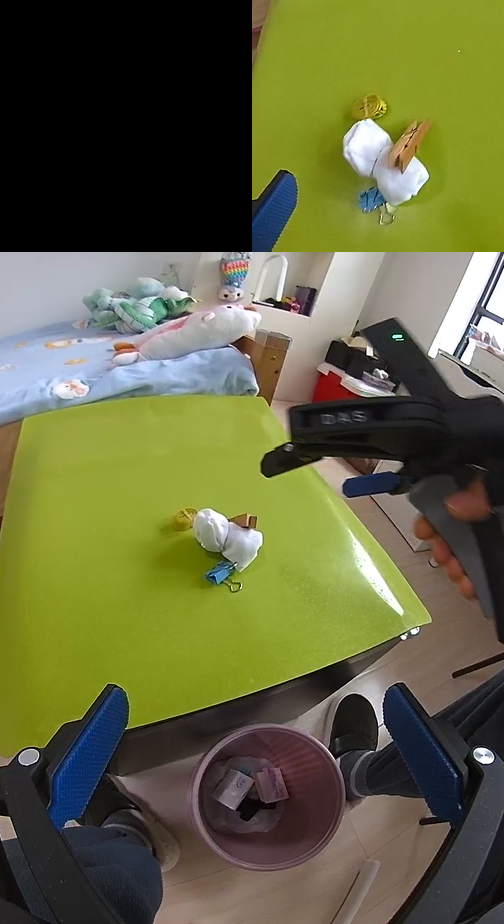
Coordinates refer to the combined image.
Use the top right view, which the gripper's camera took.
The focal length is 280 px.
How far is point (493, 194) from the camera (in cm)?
19.6
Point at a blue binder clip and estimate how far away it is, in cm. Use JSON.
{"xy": [372, 200], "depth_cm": 21.4}
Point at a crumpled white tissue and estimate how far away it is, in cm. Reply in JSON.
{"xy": [381, 162], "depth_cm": 19.4}
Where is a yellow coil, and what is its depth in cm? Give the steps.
Location: (369, 107)
Endpoints: (351, 108), (387, 106)
Span in pixels = √((387 − 351)² + (108 − 106)²) = 36 px
True span ≈ 3.3 cm
Distance from the camera = focal length × true span ÷ span in pixels = 280 × 3.3 ÷ 36 = 25.7 cm
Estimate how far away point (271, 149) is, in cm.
27.7
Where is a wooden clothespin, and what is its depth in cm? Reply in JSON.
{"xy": [408, 149], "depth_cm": 19.0}
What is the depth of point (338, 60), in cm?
29.3
